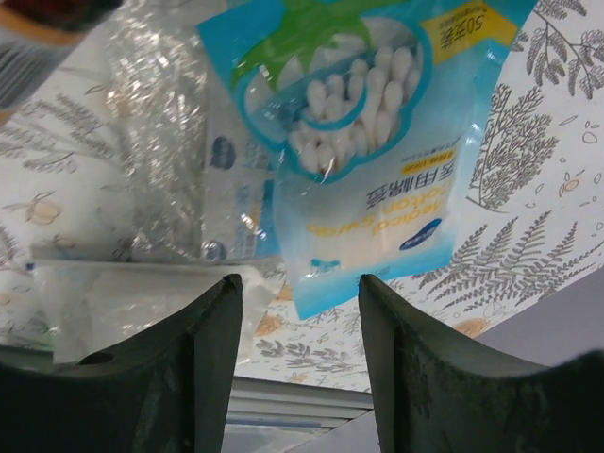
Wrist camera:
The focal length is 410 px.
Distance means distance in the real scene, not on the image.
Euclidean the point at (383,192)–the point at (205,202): 3 in
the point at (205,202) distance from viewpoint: 6 in
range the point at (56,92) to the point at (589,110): 8 in
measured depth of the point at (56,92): 5 in
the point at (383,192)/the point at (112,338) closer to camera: the point at (383,192)
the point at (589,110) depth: 7 in
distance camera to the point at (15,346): 9 in
